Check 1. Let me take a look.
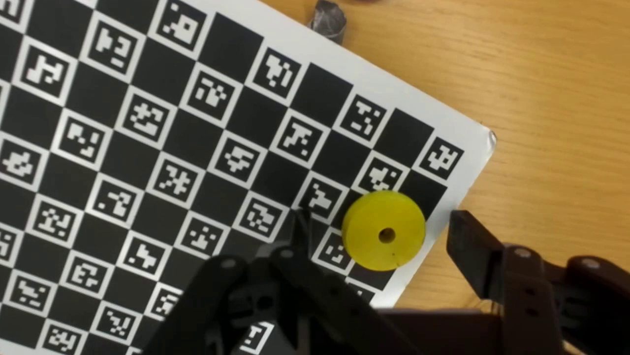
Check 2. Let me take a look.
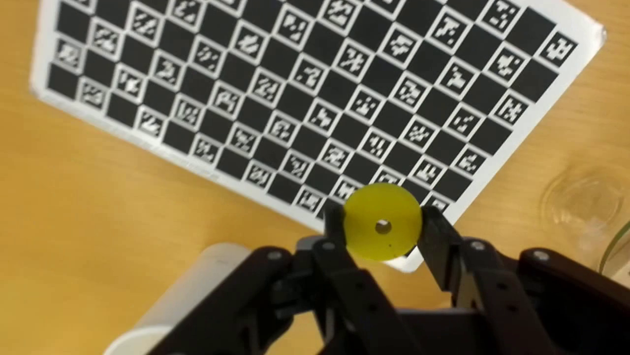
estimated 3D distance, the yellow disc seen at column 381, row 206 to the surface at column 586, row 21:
6.4 inches
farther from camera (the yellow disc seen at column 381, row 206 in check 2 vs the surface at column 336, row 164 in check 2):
the surface at column 336, row 164 in check 2
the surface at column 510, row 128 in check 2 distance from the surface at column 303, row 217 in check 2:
6.0 inches
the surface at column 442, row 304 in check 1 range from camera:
8.0 inches
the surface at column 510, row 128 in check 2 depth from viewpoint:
9.1 inches
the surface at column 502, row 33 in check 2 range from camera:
8.1 inches
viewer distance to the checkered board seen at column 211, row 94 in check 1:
5.8 inches
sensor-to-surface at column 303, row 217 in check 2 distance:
10.6 inches
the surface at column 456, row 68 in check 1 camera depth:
6.7 inches
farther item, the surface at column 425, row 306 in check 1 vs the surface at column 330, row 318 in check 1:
the surface at column 425, row 306 in check 1
